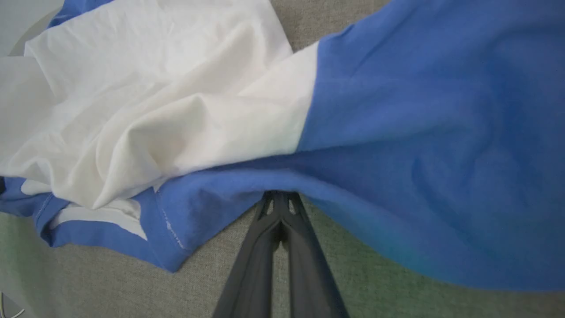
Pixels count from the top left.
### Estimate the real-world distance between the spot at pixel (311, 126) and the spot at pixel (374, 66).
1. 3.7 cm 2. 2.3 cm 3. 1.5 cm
1. 3.7 cm

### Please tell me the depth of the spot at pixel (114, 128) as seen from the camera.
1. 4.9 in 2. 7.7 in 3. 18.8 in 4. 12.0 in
1. 4.9 in

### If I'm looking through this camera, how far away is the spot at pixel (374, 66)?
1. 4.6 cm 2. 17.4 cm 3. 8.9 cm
3. 8.9 cm

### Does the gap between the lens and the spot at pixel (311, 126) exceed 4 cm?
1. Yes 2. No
1. Yes

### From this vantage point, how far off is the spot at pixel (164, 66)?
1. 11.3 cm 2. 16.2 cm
2. 16.2 cm

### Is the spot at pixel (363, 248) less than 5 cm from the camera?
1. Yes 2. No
2. No

